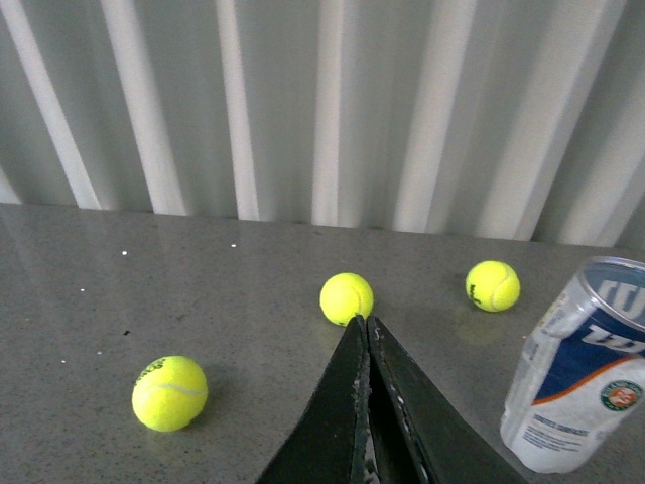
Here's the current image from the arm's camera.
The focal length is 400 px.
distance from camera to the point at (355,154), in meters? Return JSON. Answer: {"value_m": 0.643}
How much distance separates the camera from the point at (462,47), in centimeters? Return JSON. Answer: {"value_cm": 54.1}
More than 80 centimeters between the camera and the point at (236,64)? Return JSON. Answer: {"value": false}
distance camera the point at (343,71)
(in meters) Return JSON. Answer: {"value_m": 0.564}
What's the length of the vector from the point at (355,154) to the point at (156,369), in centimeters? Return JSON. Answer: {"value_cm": 43.0}
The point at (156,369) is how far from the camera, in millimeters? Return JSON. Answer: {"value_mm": 372}
